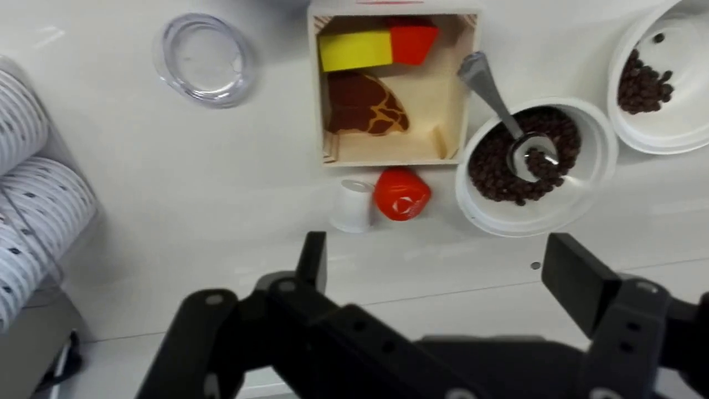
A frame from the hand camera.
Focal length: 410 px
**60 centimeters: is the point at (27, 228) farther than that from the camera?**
no

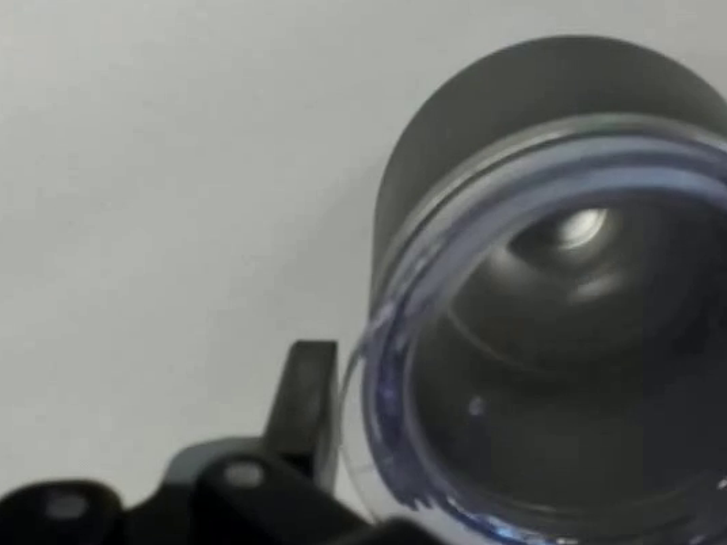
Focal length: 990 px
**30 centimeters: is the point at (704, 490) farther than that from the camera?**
no

